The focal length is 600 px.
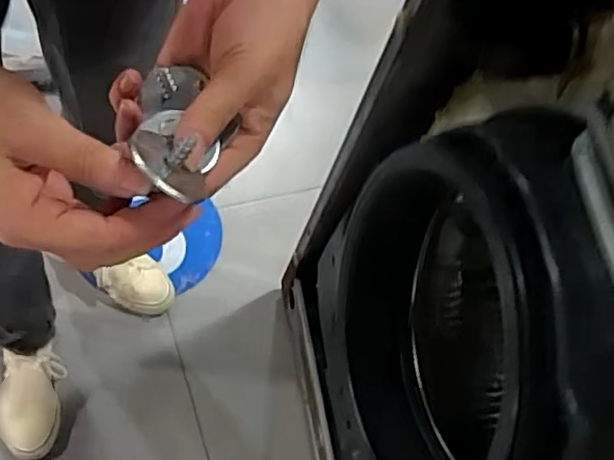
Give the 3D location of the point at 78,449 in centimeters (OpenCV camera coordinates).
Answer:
(-35.0, 33.5, 84.6)

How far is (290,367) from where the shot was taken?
39.93 inches

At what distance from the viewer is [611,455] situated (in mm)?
429

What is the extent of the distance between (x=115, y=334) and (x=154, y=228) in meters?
0.788

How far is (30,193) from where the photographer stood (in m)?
0.246

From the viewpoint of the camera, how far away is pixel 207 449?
91.7 cm

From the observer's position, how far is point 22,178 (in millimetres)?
245

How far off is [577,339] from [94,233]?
1.029 feet

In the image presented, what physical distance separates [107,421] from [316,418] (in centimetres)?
32.8

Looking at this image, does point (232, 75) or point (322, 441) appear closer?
point (232, 75)

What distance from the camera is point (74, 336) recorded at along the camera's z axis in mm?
953

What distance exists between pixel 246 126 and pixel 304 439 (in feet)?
2.434

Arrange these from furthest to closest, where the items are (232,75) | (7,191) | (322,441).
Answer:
(322,441) → (232,75) → (7,191)

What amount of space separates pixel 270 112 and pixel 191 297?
76.4cm

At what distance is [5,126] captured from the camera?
9.47 inches

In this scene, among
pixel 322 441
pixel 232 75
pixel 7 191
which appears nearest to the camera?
pixel 7 191

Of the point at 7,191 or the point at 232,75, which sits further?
the point at 232,75

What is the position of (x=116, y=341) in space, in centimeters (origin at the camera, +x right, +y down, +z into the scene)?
(-32.6, 18.7, 98.7)

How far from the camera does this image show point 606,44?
50.8 cm

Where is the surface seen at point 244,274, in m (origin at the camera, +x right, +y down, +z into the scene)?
(-0.113, 0.079, 1.071)

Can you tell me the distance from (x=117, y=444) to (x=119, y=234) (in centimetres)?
72.5

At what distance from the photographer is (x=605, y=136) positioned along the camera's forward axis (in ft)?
1.387

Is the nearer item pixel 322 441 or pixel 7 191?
pixel 7 191
